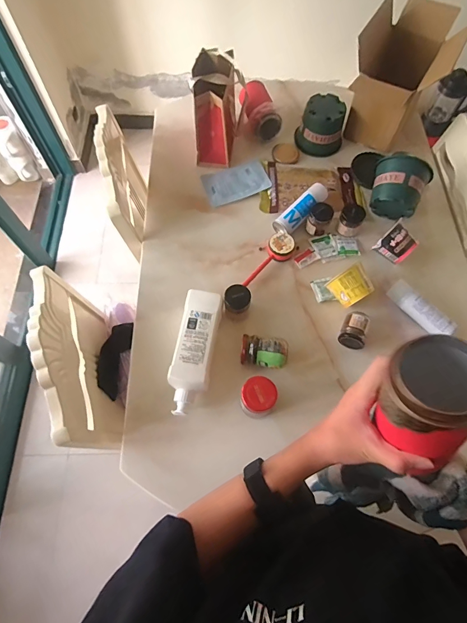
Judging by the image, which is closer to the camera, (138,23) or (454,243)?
(454,243)

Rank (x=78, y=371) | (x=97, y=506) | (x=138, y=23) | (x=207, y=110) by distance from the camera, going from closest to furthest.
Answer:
(x=78, y=371), (x=207, y=110), (x=97, y=506), (x=138, y=23)

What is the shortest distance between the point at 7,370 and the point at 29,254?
0.491 meters

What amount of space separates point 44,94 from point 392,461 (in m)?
1.954

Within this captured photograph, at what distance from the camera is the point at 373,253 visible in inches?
34.57

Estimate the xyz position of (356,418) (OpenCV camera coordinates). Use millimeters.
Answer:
(126, 110, 351)

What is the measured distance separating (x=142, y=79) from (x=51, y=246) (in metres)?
1.025

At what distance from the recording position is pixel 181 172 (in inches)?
39.34

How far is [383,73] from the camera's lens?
41.99 inches

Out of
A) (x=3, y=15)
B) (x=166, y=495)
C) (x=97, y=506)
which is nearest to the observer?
(x=166, y=495)

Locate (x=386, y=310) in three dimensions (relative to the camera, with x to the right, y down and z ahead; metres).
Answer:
(0.383, 0.000, 0.865)

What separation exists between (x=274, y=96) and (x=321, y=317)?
0.820 metres

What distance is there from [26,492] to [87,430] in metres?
0.865

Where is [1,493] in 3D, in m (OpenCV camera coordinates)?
(-0.842, 0.664, 1.263)

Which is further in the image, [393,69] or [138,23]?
[138,23]

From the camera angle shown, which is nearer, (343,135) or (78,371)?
(78,371)

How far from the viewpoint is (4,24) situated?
54.15 inches

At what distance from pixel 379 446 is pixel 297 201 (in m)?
0.708

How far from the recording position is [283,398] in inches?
29.07

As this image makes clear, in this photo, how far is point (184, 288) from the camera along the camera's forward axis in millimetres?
862

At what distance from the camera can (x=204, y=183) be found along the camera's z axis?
3.217ft

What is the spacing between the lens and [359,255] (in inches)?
34.71

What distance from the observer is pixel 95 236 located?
180.3cm
